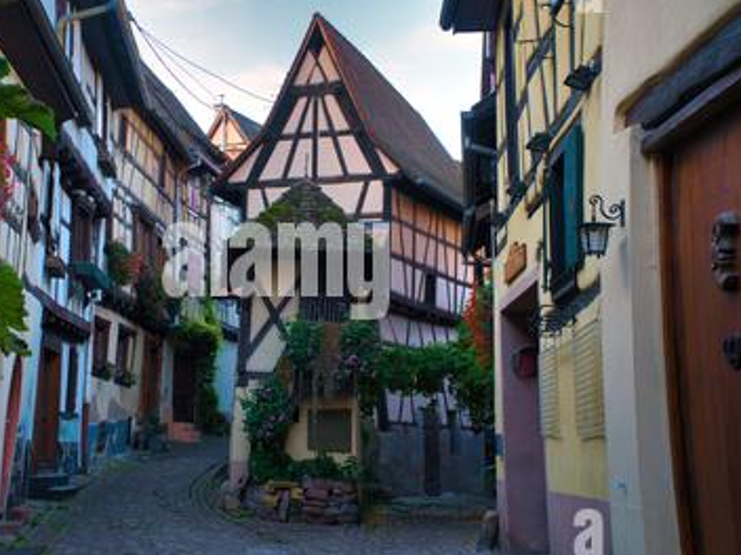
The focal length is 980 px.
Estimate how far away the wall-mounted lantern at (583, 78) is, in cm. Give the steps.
Opposite edges: (595, 60), (577, 91)
Real size ≈ 23.8 cm
Size in the image = √((595 - 577)² + (91 - 60)²) = 36 px
Depth = focal length · real size / size in the image = 980 · 23.8 / 36 = 647.9 cm
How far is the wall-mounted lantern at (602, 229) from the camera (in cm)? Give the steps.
Opposite edges: (602, 196), (584, 255)
Real size ≈ 33.9 cm
Size in the image = √((602 - 584)² + (255 - 196)²) = 62 px
Depth = focal length · real size / size in the image = 980 · 33.9 / 62 = 535.8 cm
